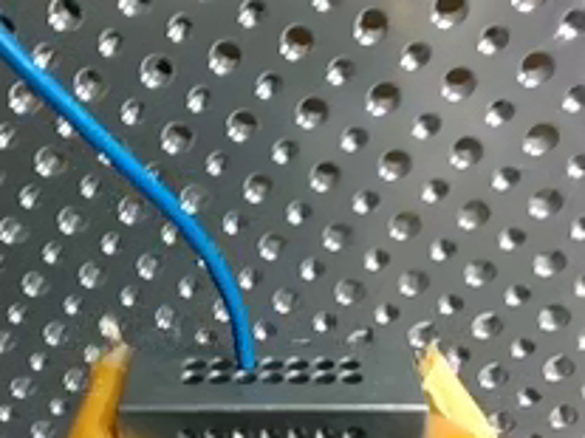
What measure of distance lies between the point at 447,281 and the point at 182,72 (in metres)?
0.102

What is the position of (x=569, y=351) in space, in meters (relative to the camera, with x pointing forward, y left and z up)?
(0.273, -0.088, -0.042)

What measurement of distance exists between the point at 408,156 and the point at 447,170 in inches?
0.47

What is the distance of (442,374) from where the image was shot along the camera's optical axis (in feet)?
0.416

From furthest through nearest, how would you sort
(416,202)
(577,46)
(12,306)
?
1. (12,306)
2. (416,202)
3. (577,46)

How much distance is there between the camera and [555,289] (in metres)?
0.263

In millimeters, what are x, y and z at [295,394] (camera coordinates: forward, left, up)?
(114, 0, -24)

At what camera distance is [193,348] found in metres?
0.126

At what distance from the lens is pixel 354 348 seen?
0.410ft

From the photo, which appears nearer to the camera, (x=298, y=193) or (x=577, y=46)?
(x=577, y=46)

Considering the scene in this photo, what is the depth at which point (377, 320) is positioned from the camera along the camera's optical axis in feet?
0.894

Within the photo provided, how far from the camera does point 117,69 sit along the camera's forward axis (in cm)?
23.9

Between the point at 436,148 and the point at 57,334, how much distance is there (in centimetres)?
14.1

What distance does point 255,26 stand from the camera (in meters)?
0.231

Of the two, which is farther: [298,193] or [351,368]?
[298,193]

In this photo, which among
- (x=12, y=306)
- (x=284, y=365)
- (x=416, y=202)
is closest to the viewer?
(x=284, y=365)

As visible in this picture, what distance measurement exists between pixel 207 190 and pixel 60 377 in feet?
0.303

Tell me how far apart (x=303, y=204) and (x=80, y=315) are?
8.5 centimetres

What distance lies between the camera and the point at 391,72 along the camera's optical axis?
234 millimetres

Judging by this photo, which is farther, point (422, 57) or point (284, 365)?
point (422, 57)

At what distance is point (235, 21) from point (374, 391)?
5.53 inches

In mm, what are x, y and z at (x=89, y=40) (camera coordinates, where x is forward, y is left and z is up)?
(235, 56, 49)

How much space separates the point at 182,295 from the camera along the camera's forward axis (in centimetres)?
27.3
